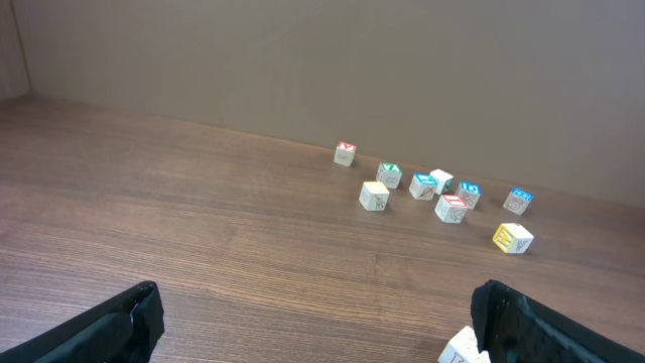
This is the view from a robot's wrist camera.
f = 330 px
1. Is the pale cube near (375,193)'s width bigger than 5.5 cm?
Nope.
